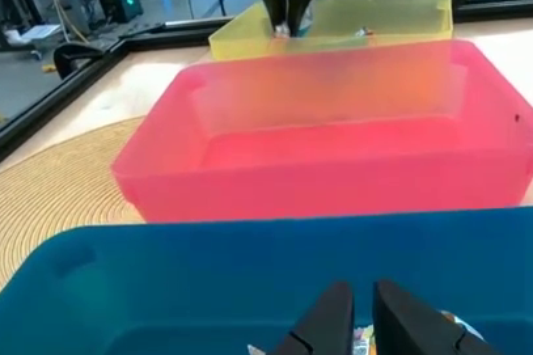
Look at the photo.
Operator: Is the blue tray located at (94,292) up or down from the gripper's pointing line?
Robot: Down.
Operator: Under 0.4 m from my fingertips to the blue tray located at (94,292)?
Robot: Yes.
